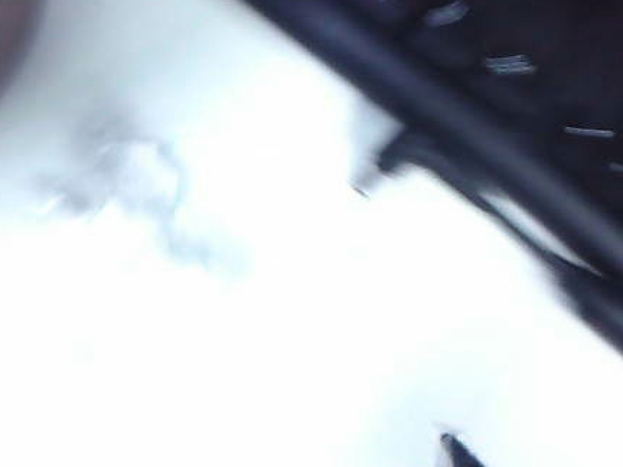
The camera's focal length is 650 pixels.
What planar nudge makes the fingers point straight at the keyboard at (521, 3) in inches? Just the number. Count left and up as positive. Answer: [-3.6, 1.0]
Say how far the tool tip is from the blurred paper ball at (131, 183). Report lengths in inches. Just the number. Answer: 4.3
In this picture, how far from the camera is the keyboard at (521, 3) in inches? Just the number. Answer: 7.9
